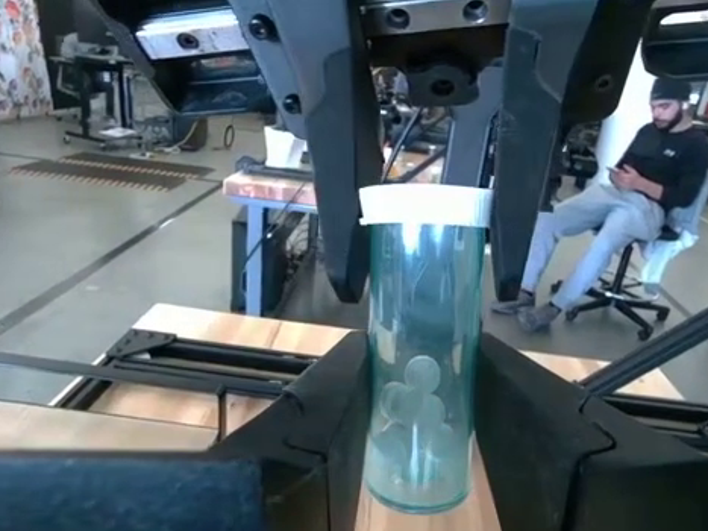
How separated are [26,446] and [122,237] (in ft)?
10.755

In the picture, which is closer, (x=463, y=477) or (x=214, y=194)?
(x=463, y=477)

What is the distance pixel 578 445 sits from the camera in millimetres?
59

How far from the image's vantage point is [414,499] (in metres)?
0.095

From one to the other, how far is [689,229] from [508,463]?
3.128 metres

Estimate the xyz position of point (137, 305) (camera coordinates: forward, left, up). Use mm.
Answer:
(2484, 1069, -200)

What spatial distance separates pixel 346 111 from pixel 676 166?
2.965m

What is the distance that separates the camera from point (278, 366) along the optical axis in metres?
0.613

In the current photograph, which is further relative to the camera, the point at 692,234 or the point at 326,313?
the point at 692,234

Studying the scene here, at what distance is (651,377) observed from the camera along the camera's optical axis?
0.665 meters

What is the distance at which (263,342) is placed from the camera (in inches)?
26.80

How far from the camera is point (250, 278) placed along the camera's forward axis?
1.657m

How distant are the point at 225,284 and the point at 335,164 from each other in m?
2.775

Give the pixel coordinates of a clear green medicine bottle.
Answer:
(422, 366)

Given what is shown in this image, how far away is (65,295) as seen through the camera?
251.9cm

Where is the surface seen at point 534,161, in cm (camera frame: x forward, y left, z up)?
(10.7, -4.0, 2.3)

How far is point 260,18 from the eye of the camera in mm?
115
